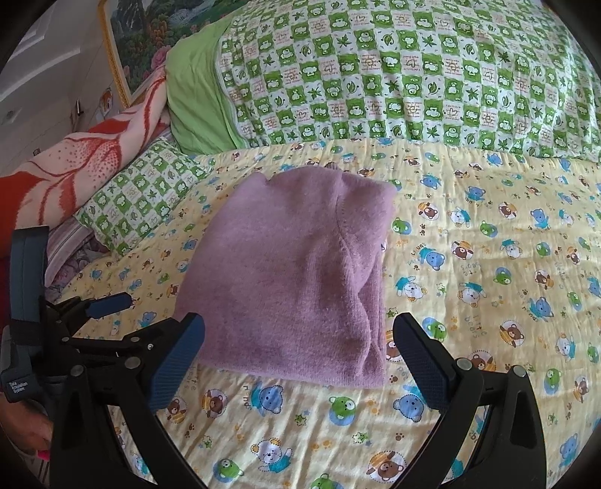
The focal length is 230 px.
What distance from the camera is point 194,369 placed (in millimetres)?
205

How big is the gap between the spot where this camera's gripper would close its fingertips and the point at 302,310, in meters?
0.047

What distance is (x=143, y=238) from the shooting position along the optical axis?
459 mm

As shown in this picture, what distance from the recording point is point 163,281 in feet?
1.102

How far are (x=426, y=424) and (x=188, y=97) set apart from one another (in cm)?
77.4

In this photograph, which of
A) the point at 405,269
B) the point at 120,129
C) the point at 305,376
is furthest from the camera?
the point at 120,129

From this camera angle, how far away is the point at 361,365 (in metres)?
0.139

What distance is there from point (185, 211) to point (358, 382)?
0.482 m

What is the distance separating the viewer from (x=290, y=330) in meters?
0.168

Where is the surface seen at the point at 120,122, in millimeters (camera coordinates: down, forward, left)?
(-379, 461, 534)

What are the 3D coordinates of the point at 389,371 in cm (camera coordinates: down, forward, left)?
(10.7, 17.1, -8.0)

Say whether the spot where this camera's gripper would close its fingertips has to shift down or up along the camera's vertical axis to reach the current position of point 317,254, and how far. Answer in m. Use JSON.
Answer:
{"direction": "up", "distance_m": 0.031}

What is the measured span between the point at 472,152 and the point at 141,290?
643mm

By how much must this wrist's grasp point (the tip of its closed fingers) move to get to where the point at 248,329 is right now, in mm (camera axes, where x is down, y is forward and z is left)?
(29, 49, 42)

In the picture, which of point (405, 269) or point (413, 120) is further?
point (413, 120)

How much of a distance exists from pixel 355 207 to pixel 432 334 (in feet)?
0.487

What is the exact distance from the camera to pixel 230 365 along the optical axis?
18.1 cm

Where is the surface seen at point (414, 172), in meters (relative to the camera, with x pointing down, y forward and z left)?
(-0.121, 0.321, -0.184)

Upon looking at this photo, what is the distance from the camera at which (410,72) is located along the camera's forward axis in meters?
0.284

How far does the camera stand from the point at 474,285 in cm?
20.0

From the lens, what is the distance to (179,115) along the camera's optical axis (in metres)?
0.529

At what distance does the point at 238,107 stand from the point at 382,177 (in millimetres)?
378

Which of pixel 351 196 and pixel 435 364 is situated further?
pixel 351 196

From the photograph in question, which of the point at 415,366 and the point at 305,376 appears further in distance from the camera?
the point at 305,376

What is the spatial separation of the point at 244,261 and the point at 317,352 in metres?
0.114

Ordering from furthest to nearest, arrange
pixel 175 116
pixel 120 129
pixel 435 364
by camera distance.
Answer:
pixel 175 116, pixel 120 129, pixel 435 364

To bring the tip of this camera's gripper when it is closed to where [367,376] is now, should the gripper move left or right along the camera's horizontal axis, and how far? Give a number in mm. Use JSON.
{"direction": "right", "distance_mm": 46}
